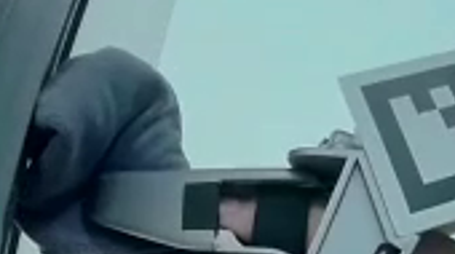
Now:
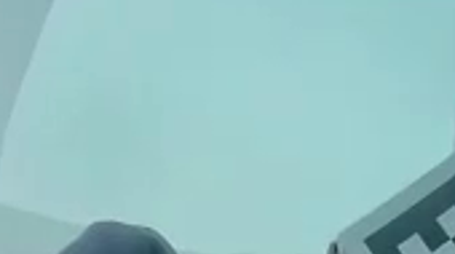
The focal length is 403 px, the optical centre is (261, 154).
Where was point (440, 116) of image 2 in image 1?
out of view
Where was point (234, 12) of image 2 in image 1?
hidden
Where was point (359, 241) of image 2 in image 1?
moved
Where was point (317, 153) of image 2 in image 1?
out of view
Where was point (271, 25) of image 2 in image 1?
hidden
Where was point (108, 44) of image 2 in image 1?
hidden
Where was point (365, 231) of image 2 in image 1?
moved
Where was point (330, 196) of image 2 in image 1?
out of view
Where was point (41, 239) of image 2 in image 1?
out of view
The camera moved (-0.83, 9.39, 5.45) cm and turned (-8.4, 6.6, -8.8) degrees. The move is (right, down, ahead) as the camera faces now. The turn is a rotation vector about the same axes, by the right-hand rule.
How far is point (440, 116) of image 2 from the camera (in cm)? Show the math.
Same point in image 1: out of view, so can't triangulate
Estimated depth ≈ 65.0 cm
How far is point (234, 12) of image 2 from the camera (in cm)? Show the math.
Same point in image 1: hidden, so can't triangulate
Estimated depth ≈ 36.1 cm
